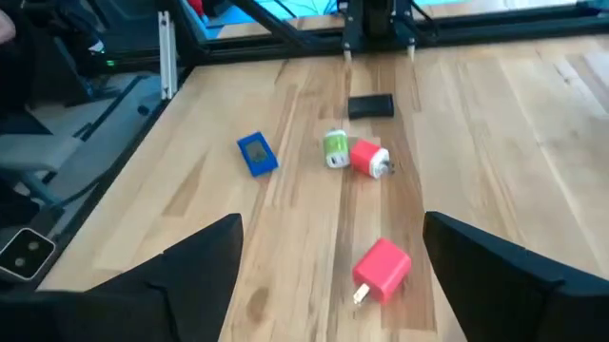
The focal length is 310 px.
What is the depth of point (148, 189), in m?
0.396
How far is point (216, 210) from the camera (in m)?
0.356
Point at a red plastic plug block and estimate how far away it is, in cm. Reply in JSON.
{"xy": [382, 270], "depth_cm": 24.7}
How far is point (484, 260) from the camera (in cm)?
7.5
